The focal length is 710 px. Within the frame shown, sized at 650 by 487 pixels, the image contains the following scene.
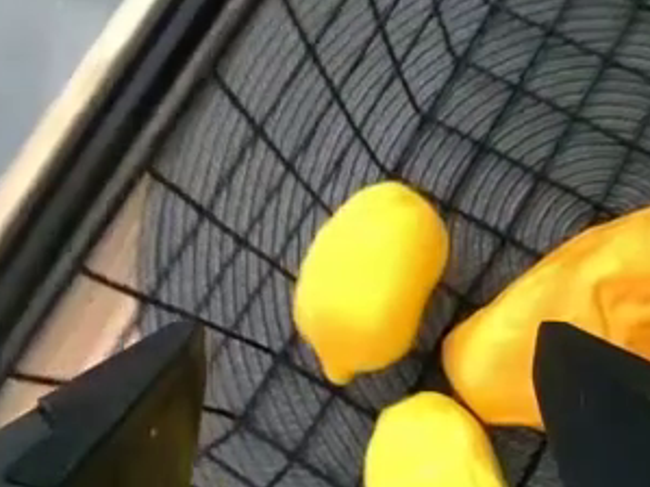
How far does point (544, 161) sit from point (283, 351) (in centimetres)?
12.6

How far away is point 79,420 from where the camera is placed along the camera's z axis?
0.072 metres

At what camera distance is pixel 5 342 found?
0.288 m

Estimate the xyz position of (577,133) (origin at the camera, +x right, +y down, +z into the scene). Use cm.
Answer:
(9.9, -4.3, 27.7)

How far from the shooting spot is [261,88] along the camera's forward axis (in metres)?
0.296

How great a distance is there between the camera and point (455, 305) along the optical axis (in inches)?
10.64

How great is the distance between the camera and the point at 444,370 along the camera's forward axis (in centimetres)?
24.5

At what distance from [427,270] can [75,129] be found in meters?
0.161

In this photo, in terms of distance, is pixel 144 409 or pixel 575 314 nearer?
pixel 144 409

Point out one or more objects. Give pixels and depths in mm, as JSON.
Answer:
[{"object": "orange mango", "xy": [620, 305], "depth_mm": 220}]

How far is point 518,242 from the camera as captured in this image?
0.887ft

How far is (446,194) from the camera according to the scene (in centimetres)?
27.8

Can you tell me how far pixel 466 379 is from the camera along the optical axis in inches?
9.33

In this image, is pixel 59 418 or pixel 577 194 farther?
pixel 577 194

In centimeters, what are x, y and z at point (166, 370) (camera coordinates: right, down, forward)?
(-1.9, 1.5, 8.6)

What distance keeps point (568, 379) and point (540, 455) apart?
17.9 centimetres

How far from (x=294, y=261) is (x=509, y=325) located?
90 mm

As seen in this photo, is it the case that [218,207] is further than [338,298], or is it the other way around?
[218,207]
